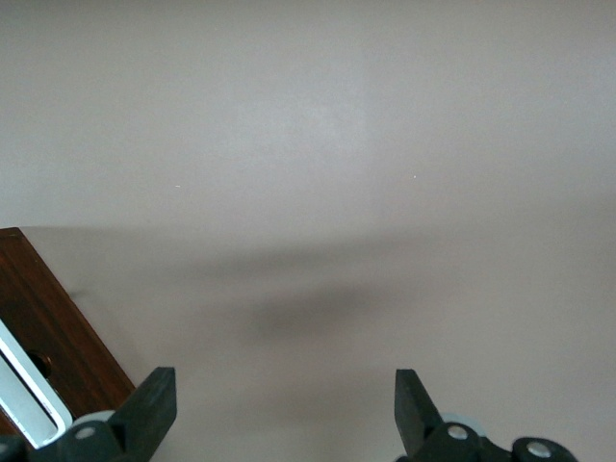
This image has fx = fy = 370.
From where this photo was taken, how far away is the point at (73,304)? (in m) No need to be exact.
approximately 0.55 metres
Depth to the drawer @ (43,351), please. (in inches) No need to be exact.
approximately 18 inches
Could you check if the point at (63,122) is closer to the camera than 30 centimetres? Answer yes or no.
no
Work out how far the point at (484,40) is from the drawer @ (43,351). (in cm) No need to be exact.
approximately 71 centimetres
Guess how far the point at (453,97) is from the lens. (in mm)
approximately 527 millimetres
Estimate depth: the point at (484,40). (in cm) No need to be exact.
approximately 51 centimetres
